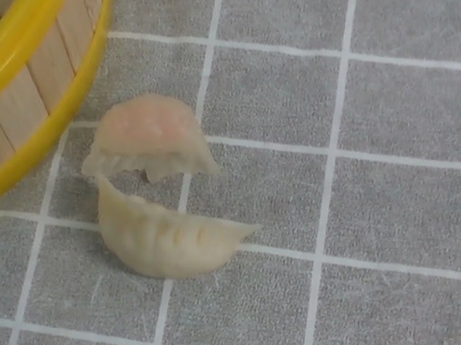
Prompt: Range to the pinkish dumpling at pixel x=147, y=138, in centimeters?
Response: 28.3 centimeters

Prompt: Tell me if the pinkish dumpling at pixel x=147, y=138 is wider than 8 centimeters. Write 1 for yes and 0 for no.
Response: 0

